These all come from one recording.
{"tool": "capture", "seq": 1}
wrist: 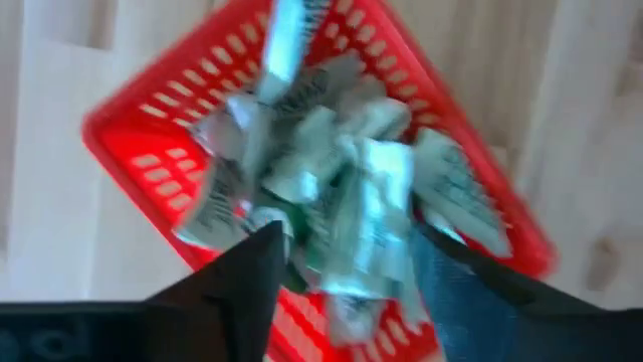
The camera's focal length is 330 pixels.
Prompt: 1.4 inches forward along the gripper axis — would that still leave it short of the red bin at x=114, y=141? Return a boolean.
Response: False

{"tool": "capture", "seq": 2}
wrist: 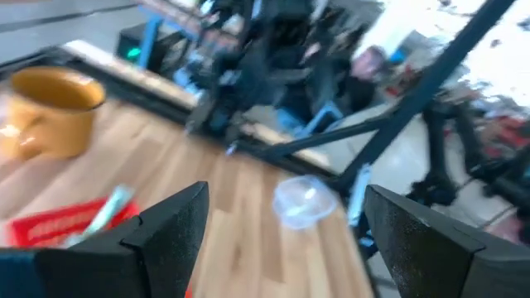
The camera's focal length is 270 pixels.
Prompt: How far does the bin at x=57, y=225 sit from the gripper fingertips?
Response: 11.5 inches.

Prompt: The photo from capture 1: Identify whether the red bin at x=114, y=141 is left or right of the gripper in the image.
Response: Left.

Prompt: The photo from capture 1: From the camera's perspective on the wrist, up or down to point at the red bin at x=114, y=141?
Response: Up.

